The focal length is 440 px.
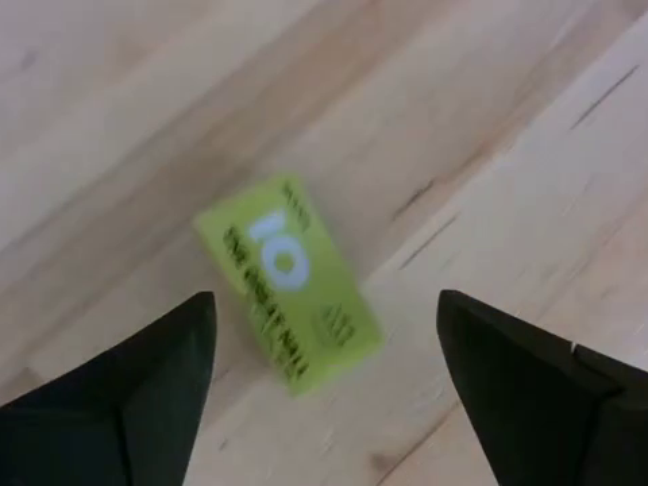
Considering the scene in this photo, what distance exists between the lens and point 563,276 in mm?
145

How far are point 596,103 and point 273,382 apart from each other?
140mm

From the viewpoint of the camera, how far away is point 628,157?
0.154 metres

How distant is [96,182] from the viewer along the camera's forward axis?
11.6cm

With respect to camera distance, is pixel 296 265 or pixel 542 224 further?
pixel 542 224

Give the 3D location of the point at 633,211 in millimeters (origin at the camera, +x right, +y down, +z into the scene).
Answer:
(103, -11, 152)

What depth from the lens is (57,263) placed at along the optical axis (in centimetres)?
11.3

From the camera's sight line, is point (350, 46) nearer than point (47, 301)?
No

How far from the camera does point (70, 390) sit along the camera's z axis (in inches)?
2.31

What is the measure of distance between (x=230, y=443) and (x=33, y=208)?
8.3cm

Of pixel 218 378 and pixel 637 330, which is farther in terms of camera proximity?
pixel 637 330

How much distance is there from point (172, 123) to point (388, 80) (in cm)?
6.7

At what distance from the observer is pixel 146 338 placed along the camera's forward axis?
0.251 feet

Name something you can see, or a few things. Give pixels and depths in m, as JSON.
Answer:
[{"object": "small yellow-green box", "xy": [288, 284], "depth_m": 0.113}]

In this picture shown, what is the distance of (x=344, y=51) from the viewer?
0.135m

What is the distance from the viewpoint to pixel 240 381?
120 mm

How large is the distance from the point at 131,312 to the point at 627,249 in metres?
0.157

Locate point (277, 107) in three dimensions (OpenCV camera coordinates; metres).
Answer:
(-0.014, -0.040, 0.129)
